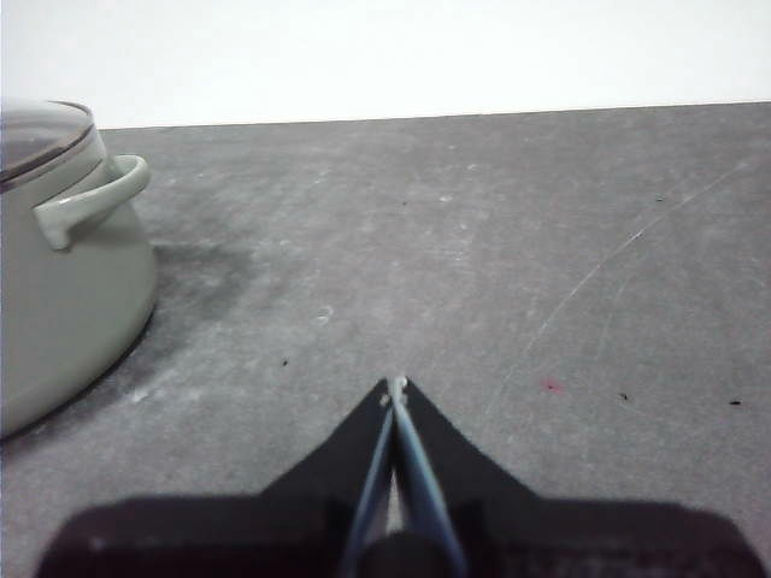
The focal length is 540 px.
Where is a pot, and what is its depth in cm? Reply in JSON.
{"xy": [60, 302], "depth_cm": 28.6}
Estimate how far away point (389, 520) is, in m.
0.240
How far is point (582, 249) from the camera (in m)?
0.416
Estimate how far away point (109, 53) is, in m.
0.811
